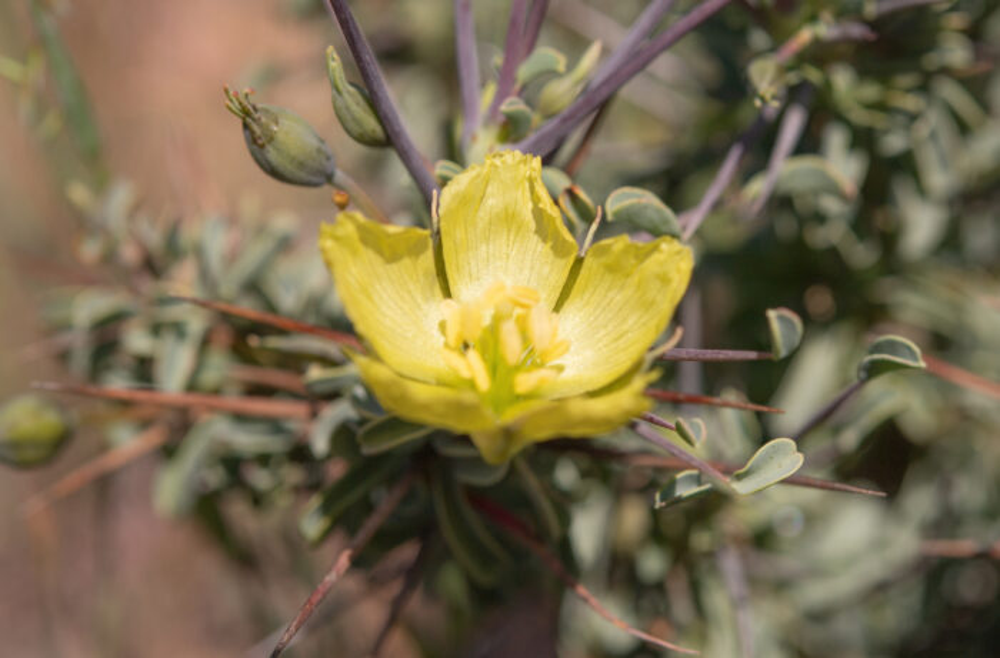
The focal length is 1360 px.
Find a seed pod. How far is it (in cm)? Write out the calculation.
Location: (283, 142)
Opposite edges: (225, 90), (332, 181)
Span in pixels = √((332 - 225)² + (181 - 90)²) = 140 px
Real span ≈ 1.1 cm
Distance from the camera = focal length · real span / span in pixels = 1360 · 1.1 / 140 = 10.7 cm
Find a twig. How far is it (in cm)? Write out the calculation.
Location: (682, 466)
Opposite edges: (542, 446), (885, 494)
Span in pixels = √((885 - 542)² + (494 - 446)²) = 346 px
Real span ≈ 3.0 cm
Distance from the camera = focal length · real span / span in pixels = 1360 · 3.0 / 346 = 11.8 cm
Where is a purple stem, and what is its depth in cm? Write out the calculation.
Location: (725, 173)
Opposite edges: (682, 237), (772, 106)
Span in pixels = √((772 - 682)² + (237 - 106)²) = 159 px
Real span ≈ 1.4 cm
Distance from the camera = focal length · real span / span in pixels = 1360 · 1.4 / 159 = 12.0 cm
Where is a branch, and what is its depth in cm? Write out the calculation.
Location: (187, 398)
Opposite edges: (33, 384), (310, 413)
Span in pixels = √((310 - 33)² + (413 - 384)²) = 279 px
Real span ≈ 2.7 cm
Distance from the camera = focal length · real span / span in pixels = 1360 · 2.7 / 279 = 13.2 cm
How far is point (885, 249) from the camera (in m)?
0.159
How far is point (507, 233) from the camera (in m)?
0.109
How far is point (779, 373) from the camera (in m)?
0.153
